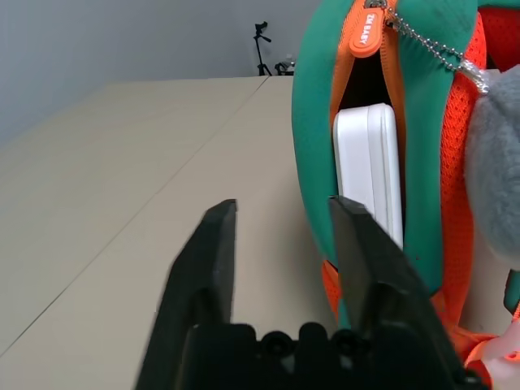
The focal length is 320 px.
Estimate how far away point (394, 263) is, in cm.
8.5
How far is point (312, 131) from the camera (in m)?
0.171
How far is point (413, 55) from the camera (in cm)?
14.3
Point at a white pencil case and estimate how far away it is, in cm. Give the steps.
Position in the image: (370, 174)
Edge pixels: (337, 179), (398, 174)
Apparent span = √((398 − 337)² + (179 − 174)²) = 61 px
True span ≈ 3.0 cm
Distance from the camera = focal length × true span ÷ apparent span = 320 × 3.0 ÷ 61 = 15.7 cm
